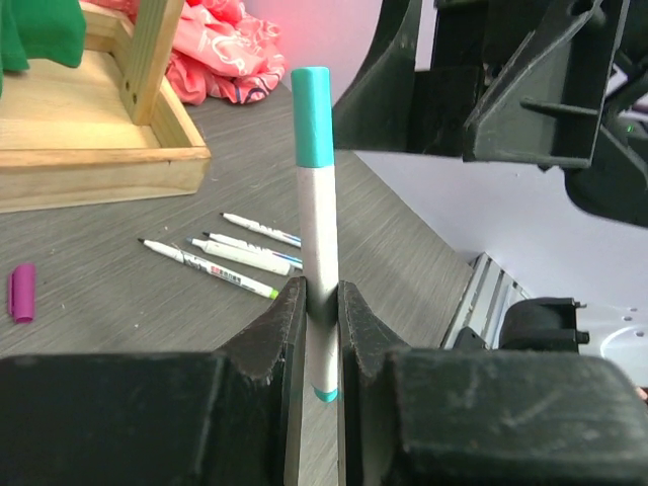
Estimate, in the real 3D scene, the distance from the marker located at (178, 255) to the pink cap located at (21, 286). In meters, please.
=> Approx. 0.115 m.
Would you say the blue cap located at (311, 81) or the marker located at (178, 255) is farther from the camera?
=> The marker.
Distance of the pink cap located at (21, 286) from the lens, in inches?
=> Approx. 10.5 in.
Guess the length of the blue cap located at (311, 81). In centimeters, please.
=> Approx. 2.9 cm.
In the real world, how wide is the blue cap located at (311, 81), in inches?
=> Approx. 0.5 in.
